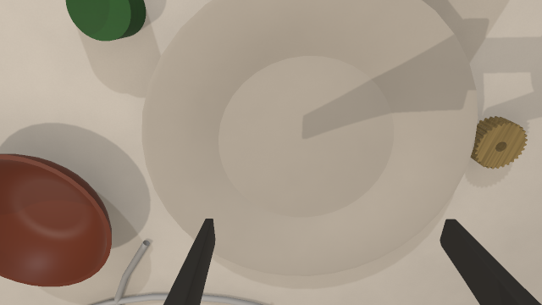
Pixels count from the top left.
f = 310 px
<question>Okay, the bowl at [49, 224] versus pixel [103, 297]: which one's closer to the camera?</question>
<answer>The bowl at [49, 224]</answer>
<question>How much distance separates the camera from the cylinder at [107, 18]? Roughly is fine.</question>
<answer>6in</answer>
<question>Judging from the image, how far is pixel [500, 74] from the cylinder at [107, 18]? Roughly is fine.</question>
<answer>8in</answer>
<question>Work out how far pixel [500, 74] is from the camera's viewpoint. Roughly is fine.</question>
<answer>7in</answer>
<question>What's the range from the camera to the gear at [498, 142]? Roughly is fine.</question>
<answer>7in</answer>
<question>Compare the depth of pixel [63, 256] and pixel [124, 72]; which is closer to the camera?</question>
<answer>Pixel [124, 72]</answer>
